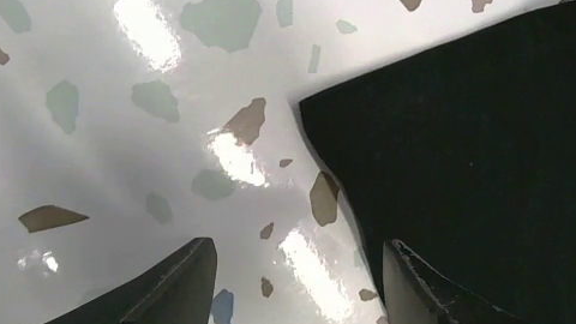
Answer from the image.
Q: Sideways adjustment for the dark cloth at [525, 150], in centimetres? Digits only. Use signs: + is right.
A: +10.4
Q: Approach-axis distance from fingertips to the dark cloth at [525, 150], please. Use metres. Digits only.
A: 0.073
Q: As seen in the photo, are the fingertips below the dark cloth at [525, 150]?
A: yes
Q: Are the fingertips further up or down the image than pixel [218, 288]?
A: up
